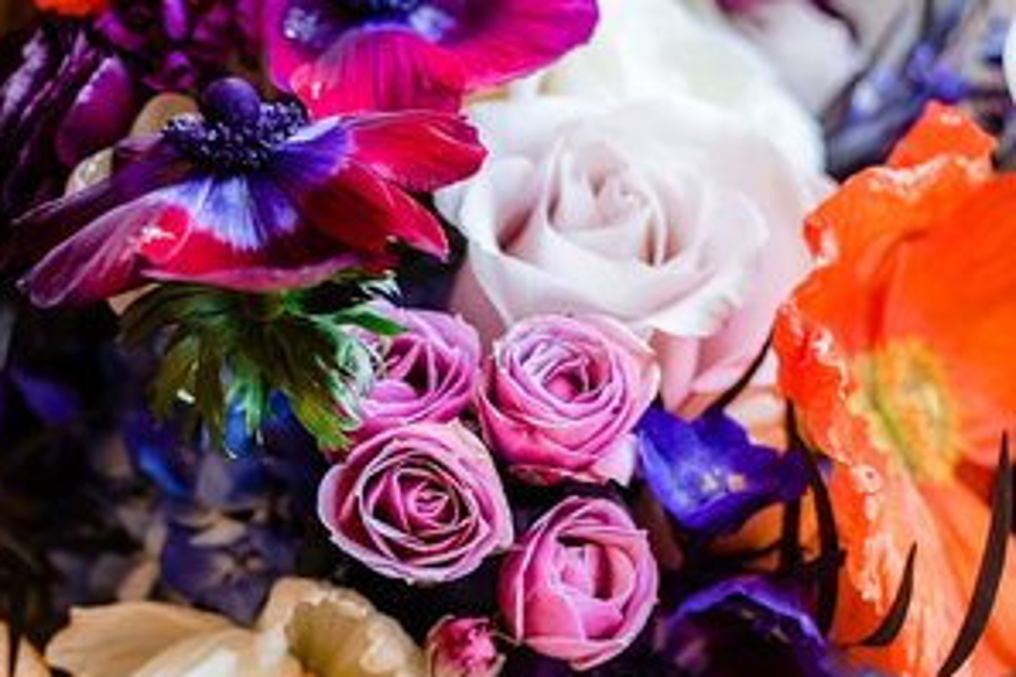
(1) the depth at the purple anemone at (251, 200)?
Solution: 54.1 centimeters.
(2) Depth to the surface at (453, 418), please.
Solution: 57.0 centimeters.
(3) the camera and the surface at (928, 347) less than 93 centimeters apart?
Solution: Yes.
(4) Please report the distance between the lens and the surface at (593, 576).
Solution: 57.0 centimeters.
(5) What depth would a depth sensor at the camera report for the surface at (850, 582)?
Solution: 58.9 centimeters.
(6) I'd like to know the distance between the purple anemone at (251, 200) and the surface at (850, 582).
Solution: 14.8 centimeters.
